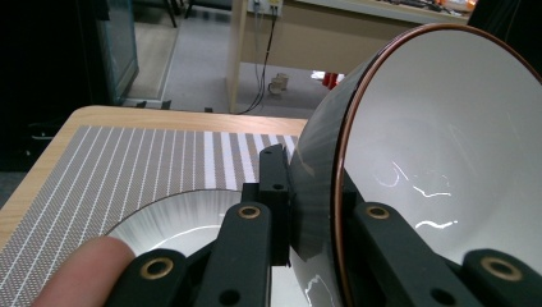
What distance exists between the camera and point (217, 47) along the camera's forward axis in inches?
103.71

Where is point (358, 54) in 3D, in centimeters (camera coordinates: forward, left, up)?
(162.1, -51.5, 58.0)

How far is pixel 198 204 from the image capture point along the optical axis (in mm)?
249

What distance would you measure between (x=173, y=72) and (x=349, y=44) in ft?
4.160

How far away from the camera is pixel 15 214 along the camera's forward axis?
235 millimetres

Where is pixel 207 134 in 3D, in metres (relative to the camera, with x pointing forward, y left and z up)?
(0.375, 0.085, 0.025)

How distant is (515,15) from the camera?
1125 millimetres

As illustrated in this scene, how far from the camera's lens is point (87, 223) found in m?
0.240

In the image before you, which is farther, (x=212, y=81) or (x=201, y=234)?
(x=212, y=81)

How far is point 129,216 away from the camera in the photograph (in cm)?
21.5

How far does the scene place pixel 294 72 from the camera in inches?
100.02

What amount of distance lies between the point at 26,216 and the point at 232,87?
1.536 meters

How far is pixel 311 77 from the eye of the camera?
252.3cm

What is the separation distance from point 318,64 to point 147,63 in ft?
4.309

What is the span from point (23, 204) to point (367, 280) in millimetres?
302

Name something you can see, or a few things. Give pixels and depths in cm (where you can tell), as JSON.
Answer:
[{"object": "plate", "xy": [182, 214], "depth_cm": 24.2}, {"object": "bowl", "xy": [441, 154]}]

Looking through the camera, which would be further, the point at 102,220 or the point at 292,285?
the point at 102,220

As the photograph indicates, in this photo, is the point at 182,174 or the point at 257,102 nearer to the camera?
the point at 182,174
